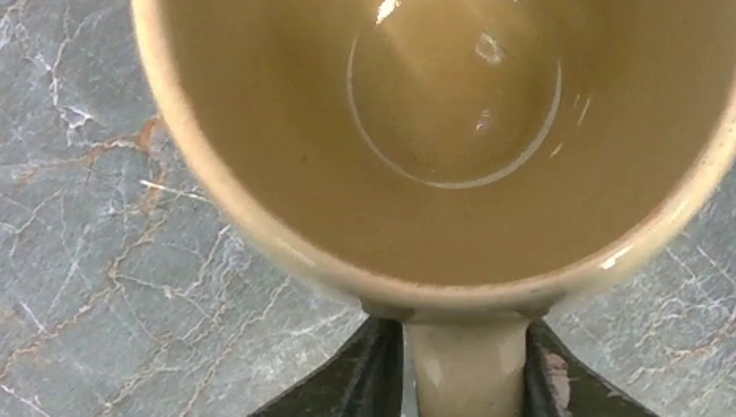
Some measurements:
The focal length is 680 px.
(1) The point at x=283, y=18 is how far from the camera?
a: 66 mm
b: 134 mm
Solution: b
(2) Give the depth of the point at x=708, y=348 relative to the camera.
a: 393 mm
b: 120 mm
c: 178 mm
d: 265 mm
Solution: c
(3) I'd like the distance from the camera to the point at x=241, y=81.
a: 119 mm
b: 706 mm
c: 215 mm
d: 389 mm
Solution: a
